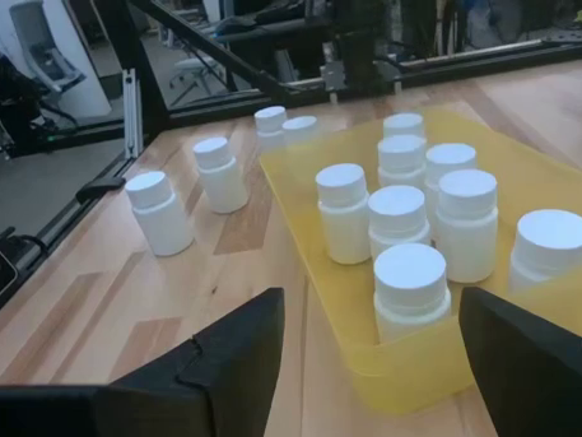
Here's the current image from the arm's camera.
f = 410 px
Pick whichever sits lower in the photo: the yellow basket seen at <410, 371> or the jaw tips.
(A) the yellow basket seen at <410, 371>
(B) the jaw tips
A
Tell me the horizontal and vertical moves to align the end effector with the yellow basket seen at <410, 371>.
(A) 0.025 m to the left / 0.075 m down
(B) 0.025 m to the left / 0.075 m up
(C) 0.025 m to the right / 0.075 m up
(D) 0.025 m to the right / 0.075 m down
D
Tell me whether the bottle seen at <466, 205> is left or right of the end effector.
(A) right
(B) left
A
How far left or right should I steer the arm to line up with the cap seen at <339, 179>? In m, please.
0.008 m to the left.
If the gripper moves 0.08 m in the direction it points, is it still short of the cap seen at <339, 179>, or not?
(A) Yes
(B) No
A
